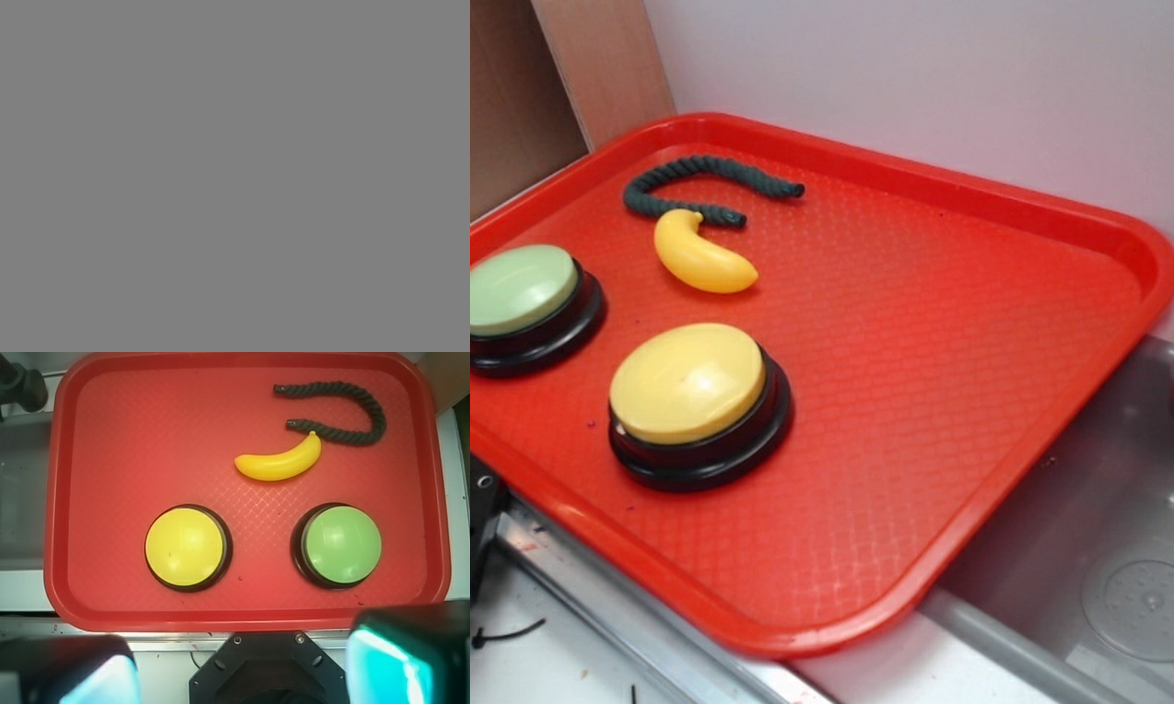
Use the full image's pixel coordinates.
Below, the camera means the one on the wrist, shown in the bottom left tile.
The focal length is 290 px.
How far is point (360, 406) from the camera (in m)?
0.312
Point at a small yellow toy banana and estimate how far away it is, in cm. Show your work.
Position in the image: (280, 463)
Edges: (243, 474), (321, 448)
Size in pixels = √((321 - 243)² + (474 - 448)²) = 82 px
Real size ≈ 8.5 cm
Distance = focal length × real size / size in pixels = 290 × 8.5 / 82 = 30.1 cm
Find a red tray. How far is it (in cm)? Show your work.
Position in the image: (138, 431)
Edges: (48, 488), (443, 488)
Size in pixels = 443 - 48 = 395 px
Real size ≈ 41.4 cm
Distance = focal length × real size / size in pixels = 290 × 41.4 / 395 = 30.4 cm
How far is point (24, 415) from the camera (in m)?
0.309
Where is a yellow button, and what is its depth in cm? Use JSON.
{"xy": [184, 548], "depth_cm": 26.1}
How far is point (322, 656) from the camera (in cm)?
27.1
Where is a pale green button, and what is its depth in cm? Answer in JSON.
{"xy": [338, 546], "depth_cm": 26.2}
